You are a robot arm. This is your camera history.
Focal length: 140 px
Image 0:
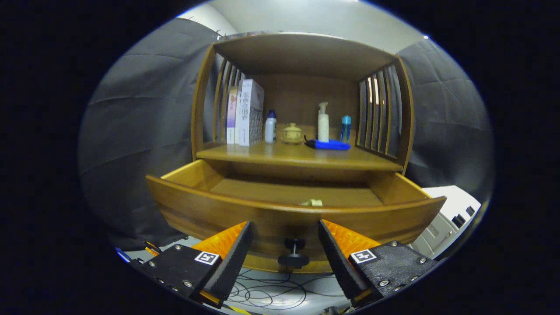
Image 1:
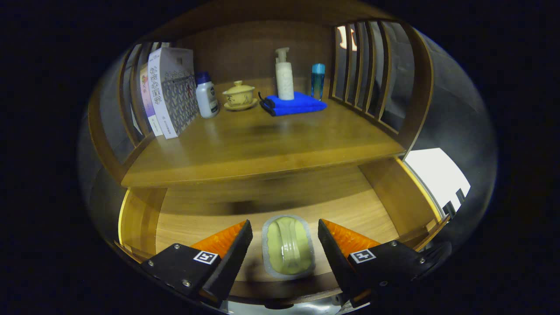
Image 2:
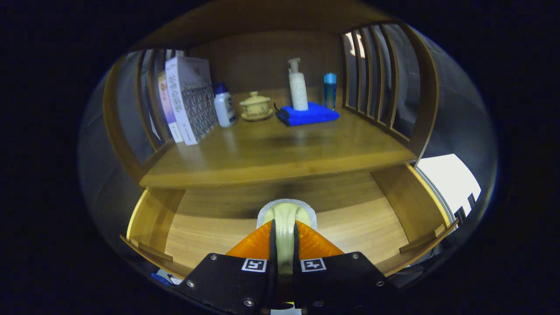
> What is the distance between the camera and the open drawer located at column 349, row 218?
The distance between the lens and the open drawer located at column 349, row 218 is 21.6cm.
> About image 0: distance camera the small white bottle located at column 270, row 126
The small white bottle located at column 270, row 126 is at a depth of 49.4cm.
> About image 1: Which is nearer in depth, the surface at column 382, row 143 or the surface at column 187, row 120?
From the camera's viewpoint, the closer of the surface at column 382, row 143 and the surface at column 187, row 120 is the surface at column 382, row 143.
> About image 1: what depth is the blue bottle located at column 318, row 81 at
From where the picture was taken, the blue bottle located at column 318, row 81 is about 31.7cm away.
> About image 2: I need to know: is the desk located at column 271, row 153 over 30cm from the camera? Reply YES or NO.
NO
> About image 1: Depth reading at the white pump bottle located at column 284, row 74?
The z-distance from the camera to the white pump bottle located at column 284, row 74 is 29.8cm.
